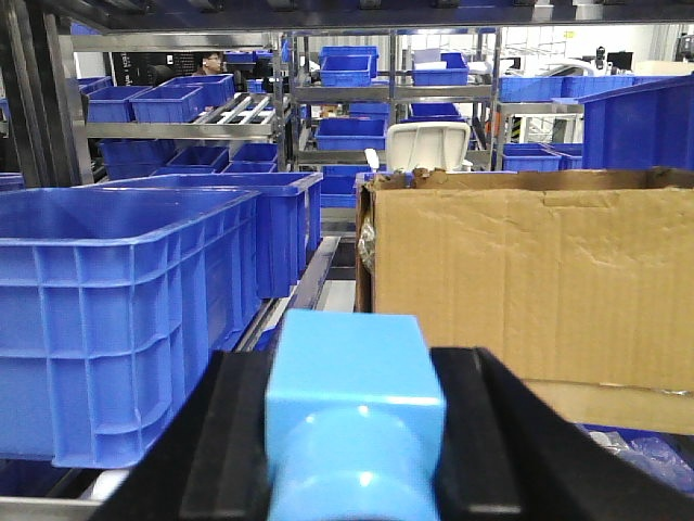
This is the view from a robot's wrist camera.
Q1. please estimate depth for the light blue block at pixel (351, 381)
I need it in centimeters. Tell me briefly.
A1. Measured from the camera, the light blue block at pixel (351, 381) is 9.1 cm away.

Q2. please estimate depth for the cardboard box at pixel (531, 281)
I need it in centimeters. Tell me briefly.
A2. Measured from the camera, the cardboard box at pixel (531, 281) is 43.5 cm away.

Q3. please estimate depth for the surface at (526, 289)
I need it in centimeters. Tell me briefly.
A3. Measured from the camera, the surface at (526, 289) is 43.7 cm away.

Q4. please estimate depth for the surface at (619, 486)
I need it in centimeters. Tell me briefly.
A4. Measured from the camera, the surface at (619, 486) is 6.9 cm away.

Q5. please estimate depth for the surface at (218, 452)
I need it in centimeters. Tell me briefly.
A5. Measured from the camera, the surface at (218, 452) is 8.1 cm away.

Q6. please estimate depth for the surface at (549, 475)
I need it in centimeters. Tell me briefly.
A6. Measured from the camera, the surface at (549, 475) is 7.3 cm away.

